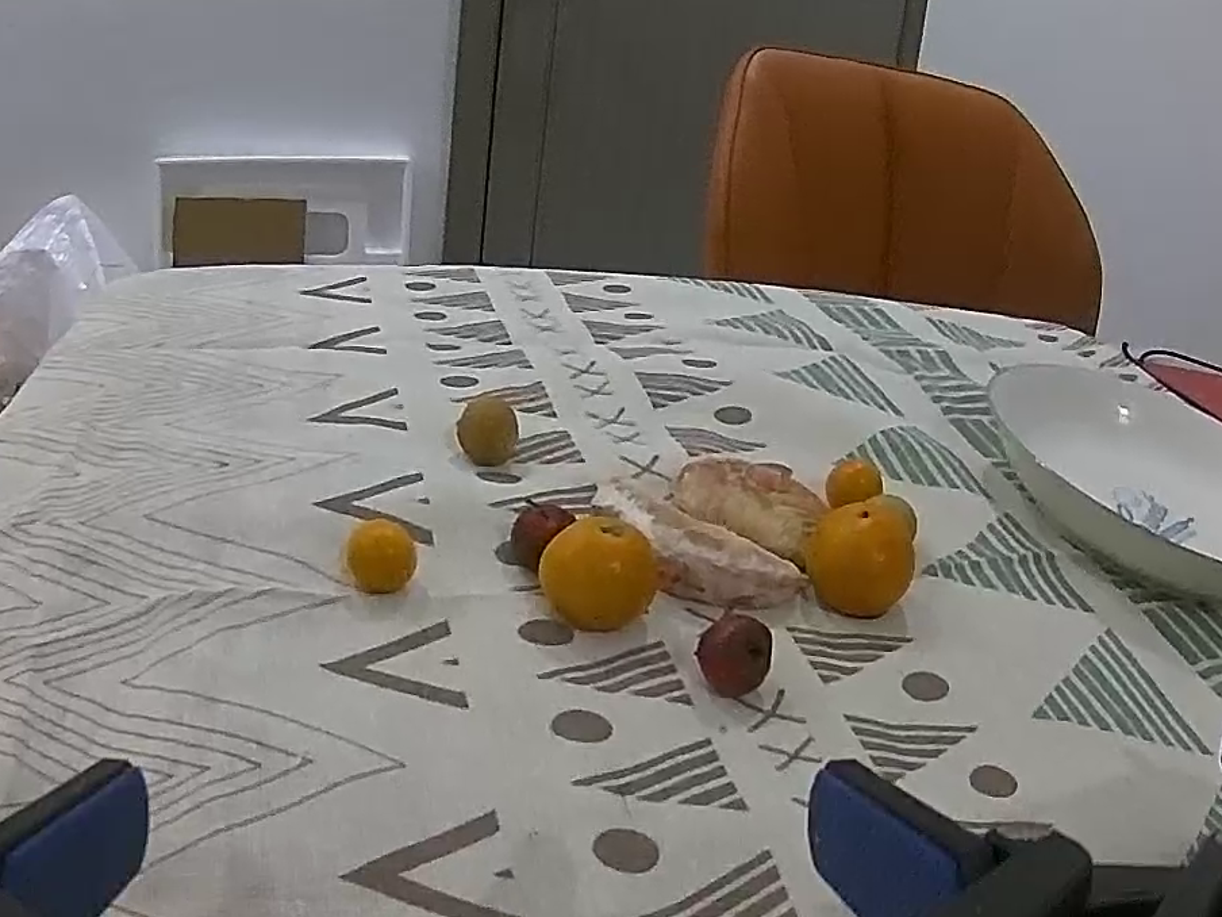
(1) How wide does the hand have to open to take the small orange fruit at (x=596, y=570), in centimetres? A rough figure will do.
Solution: 4 centimeters
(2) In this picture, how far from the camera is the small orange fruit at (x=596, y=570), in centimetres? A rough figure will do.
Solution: 32 centimeters
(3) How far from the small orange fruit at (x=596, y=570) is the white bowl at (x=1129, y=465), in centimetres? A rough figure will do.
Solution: 35 centimeters
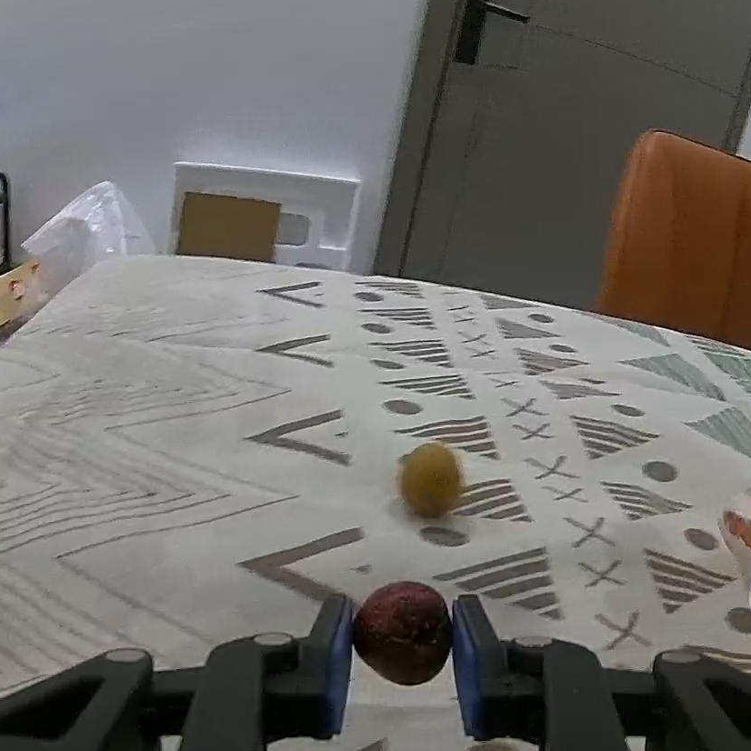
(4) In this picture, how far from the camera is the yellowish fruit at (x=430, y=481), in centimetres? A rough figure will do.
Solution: 26 centimeters
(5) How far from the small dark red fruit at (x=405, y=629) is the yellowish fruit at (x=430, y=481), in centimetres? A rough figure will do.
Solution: 12 centimeters
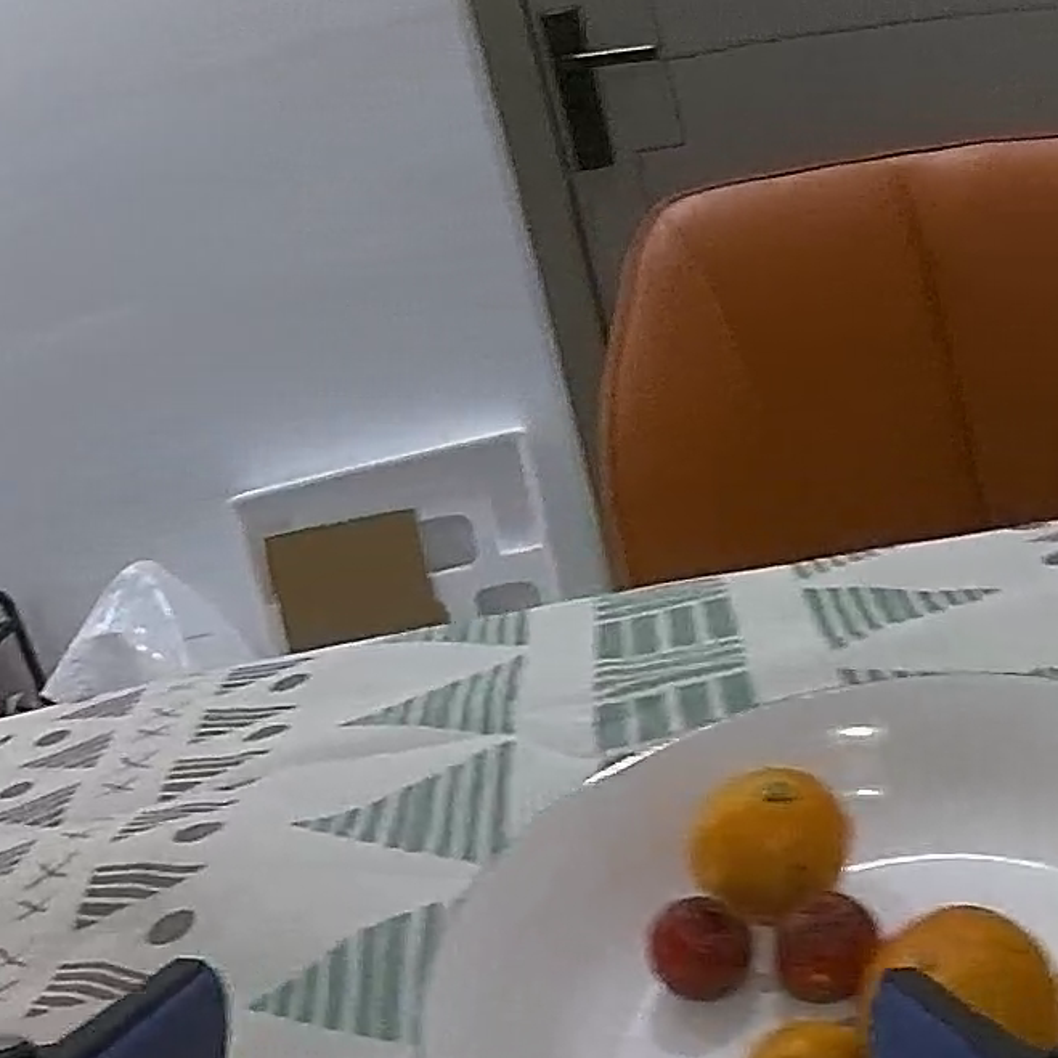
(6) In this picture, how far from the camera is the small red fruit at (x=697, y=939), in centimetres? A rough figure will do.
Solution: 27 centimeters
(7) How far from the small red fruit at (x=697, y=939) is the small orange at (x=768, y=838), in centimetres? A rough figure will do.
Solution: 3 centimeters
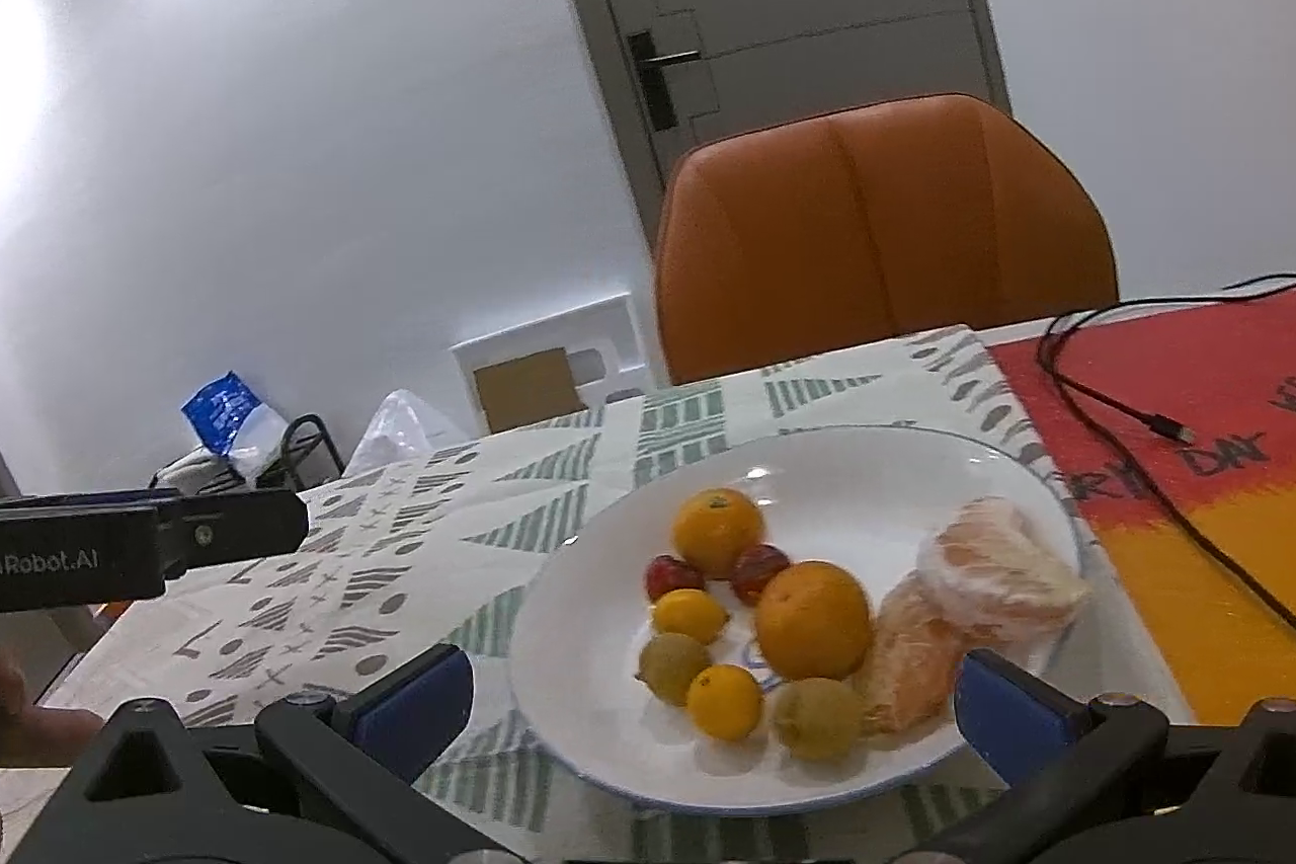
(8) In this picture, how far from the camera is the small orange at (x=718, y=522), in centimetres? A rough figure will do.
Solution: 31 centimeters
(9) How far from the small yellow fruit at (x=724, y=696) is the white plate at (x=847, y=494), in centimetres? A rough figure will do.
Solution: 12 centimeters
